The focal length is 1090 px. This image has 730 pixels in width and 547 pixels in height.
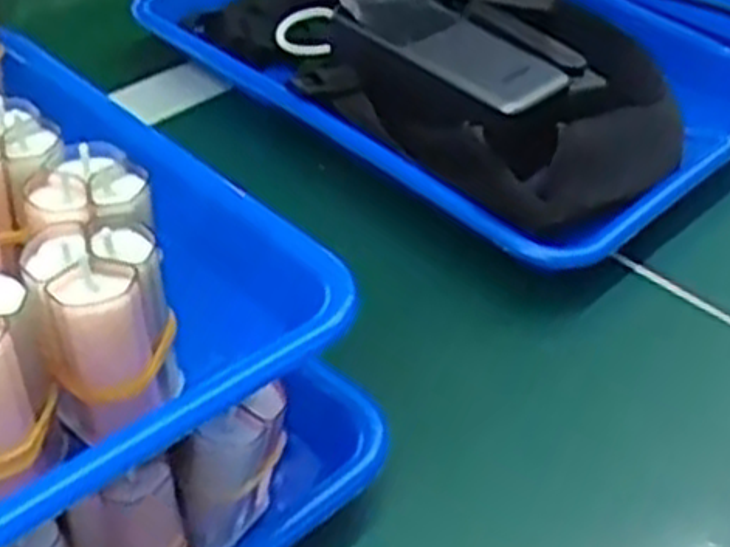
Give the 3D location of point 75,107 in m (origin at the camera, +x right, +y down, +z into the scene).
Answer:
(-0.113, -0.065, 0.430)

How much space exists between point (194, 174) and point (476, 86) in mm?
198

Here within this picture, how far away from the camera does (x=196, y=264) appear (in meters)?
0.391

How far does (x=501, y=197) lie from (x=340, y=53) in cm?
14.9

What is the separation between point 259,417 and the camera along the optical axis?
1.163 ft

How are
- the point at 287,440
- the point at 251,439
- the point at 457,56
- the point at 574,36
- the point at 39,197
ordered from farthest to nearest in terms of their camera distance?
the point at 574,36, the point at 457,56, the point at 287,440, the point at 251,439, the point at 39,197

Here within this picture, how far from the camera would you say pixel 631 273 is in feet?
1.705

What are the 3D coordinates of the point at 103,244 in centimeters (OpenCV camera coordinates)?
(-7.0, -0.8, 29.7)

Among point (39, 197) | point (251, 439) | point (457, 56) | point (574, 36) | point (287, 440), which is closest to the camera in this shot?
point (39, 197)

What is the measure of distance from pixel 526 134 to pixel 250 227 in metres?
0.193

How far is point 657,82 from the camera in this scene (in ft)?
2.055

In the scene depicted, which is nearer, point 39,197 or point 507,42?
point 39,197

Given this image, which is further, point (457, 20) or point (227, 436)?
point (457, 20)

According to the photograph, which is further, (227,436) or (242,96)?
(242,96)

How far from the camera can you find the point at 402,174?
0.534m

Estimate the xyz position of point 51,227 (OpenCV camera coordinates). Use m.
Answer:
(-0.087, -0.013, 0.310)

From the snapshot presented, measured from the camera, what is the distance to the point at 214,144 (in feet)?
2.065

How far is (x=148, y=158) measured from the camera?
0.407 m

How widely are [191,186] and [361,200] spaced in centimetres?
18.2

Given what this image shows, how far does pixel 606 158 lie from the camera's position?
0.530 metres

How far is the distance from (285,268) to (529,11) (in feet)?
1.078

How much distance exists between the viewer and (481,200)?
1.665 feet

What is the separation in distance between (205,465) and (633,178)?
271 mm
